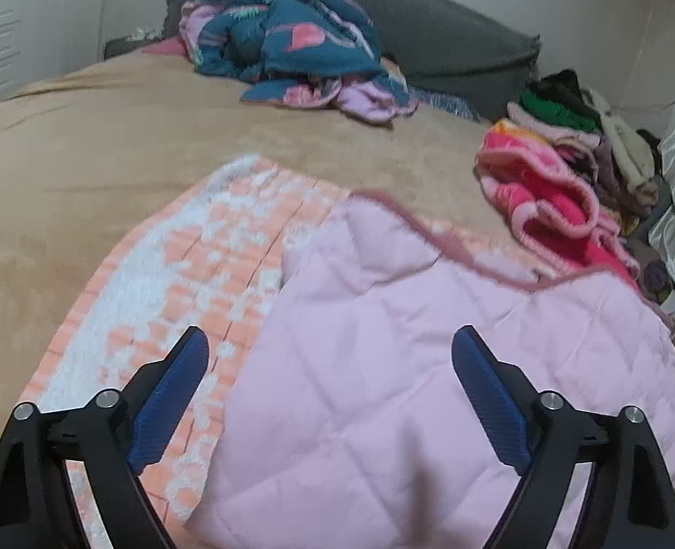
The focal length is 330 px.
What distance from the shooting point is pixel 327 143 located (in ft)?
2.21

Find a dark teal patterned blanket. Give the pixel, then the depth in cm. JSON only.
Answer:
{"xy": [286, 33], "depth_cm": 76.4}

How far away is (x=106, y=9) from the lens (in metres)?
1.35

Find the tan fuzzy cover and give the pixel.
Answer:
[32, 180]

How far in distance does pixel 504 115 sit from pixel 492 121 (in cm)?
9.2

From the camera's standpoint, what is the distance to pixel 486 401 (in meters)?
0.09

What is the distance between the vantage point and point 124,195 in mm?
376

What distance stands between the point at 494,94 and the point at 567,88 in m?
0.44

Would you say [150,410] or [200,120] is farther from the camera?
[200,120]

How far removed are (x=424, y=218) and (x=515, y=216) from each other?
21.3 cm

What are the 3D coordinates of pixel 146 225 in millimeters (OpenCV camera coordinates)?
(-224, -53, 341)

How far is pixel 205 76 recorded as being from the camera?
921mm

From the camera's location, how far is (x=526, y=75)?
1.43m

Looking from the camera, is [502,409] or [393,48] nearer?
[502,409]

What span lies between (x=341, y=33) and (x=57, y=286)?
111.5 cm

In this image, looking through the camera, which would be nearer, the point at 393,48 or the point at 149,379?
the point at 149,379

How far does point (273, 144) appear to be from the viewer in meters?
0.61

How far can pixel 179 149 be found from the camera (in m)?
0.51

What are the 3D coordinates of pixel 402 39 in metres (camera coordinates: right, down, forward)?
(0.355, -1.211, 1.397)
